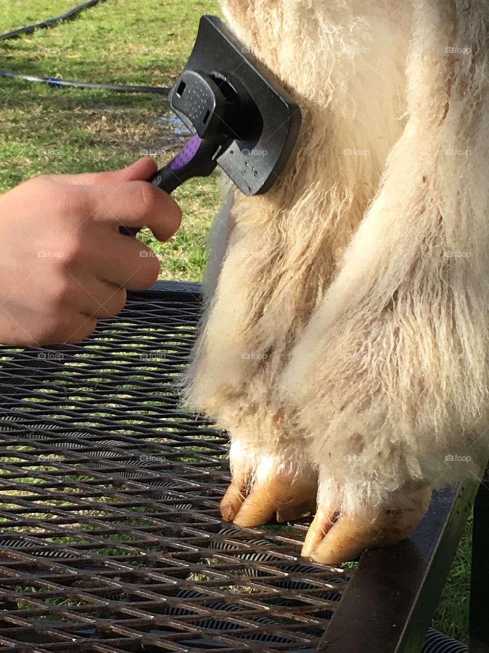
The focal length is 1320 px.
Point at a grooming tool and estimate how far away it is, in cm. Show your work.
Position in the image: (230, 116)
Edge pixels: (214, 16), (246, 194)
Size in the image = sqrt((246 - 214)^2 + (194 - 16)^2) = 181 px
Real size ≈ 10.5 cm
Depth = focal length * real size / size in the image = 1320 * 10.5 / 181 = 76.6 cm
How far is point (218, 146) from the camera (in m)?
0.79
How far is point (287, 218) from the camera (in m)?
0.79
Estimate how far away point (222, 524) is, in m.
0.85
